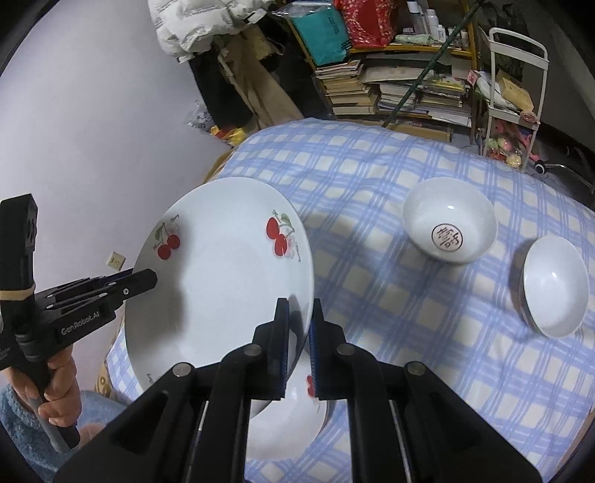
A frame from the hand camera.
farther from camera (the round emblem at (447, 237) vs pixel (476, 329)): The round emblem at (447, 237)
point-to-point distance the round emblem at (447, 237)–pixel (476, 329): 4.6 inches
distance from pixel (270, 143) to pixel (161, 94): 35.4 inches
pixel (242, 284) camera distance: 6.3 inches
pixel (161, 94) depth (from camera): 32.3 inches
